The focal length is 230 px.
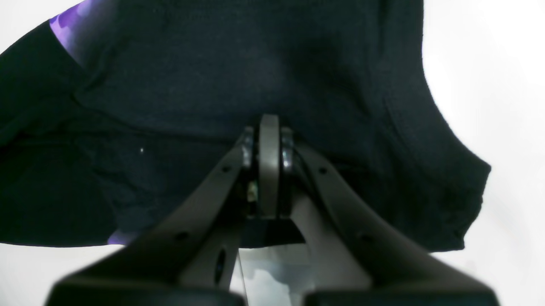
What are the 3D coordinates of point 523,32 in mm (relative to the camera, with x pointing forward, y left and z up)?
(127, -140, 67)

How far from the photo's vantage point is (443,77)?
5.37 inches

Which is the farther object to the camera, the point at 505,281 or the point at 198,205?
the point at 505,281

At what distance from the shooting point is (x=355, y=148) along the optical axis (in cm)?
14.0

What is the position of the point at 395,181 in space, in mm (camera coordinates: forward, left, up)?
(138, -73, -17)

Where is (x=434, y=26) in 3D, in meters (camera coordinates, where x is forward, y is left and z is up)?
(0.135, -0.094, 0.074)

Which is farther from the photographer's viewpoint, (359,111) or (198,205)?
(359,111)

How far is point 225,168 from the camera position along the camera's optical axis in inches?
3.44

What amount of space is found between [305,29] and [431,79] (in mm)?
78

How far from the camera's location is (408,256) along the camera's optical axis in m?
0.052

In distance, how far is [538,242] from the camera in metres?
0.136

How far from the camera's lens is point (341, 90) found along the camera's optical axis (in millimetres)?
139

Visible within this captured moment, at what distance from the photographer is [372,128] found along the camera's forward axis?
0.137m

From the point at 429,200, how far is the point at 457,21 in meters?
0.105

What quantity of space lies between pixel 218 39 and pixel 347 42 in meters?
0.079

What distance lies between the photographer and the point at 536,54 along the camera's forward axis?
127 millimetres

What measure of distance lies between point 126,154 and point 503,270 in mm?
257

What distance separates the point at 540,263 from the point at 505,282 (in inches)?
0.88

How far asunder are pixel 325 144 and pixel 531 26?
0.426ft

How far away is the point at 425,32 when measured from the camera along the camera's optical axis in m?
0.134
